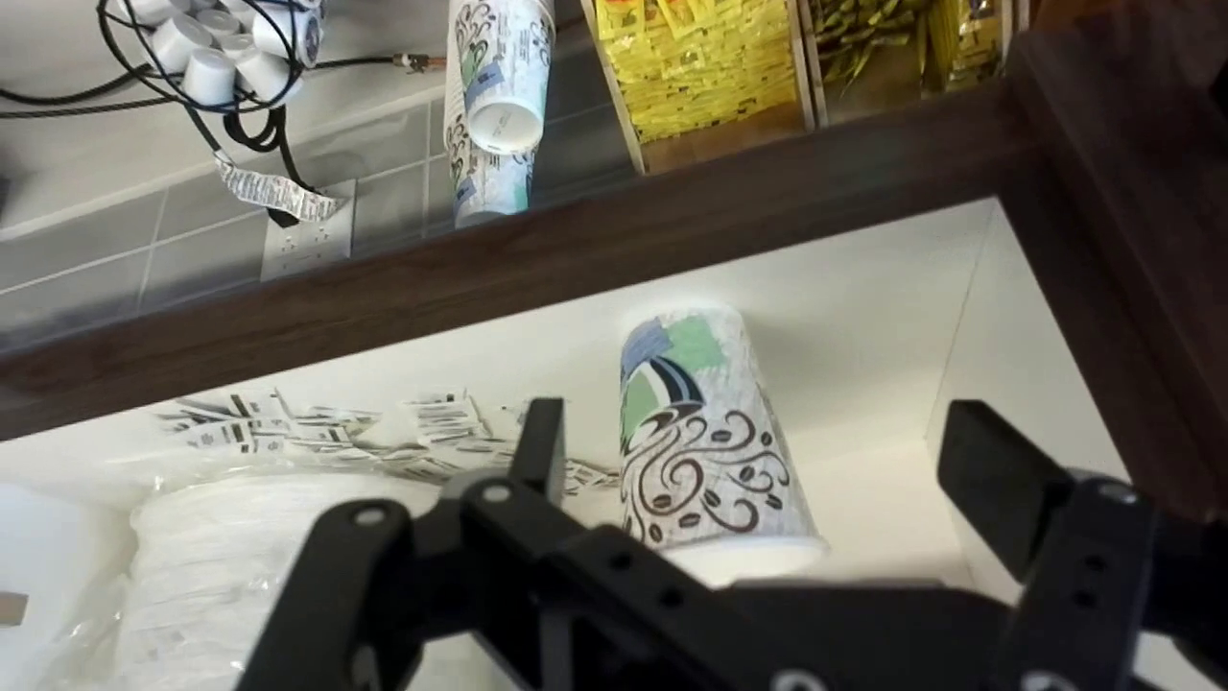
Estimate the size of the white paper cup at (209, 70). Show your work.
Physical size ≈ 5.1 cm
Endpoints: (208, 104), (210, 49)
Apparent size = √((210 − 208)² + (104 − 49)²) = 55 px
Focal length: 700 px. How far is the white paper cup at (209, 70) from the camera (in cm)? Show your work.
Distance from the camera = focal length × physical size / apparent size = 700 × 5.1 / 55 = 64.9 cm
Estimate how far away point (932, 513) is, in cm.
51.5
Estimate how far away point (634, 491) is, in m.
0.282
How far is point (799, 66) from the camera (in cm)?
59.7
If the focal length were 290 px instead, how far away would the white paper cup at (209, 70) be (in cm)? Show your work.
Distance from the camera = focal length × physical size / apparent size = 290 × 5.1 / 55 = 26.9 cm
